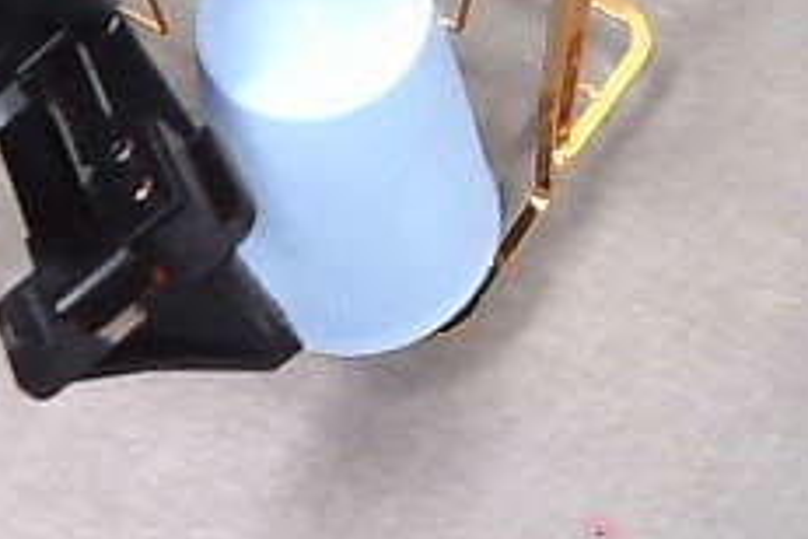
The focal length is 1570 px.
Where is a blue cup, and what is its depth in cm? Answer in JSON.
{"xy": [341, 110], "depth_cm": 31.4}
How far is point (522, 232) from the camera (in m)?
0.508
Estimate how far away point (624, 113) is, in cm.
53.5
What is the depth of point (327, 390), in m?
0.484
